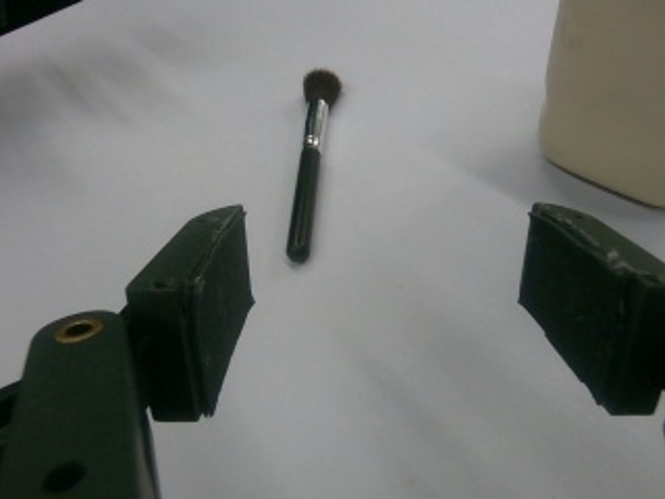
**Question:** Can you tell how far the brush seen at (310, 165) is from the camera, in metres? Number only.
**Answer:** 0.250

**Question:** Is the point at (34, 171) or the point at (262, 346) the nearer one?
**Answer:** point at (262, 346)

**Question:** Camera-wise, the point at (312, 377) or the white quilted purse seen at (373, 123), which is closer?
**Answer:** Not in view

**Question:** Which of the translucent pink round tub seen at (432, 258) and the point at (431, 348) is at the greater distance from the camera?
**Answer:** Can't see any translucent pink round tub

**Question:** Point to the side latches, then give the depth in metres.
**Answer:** No side latches in view

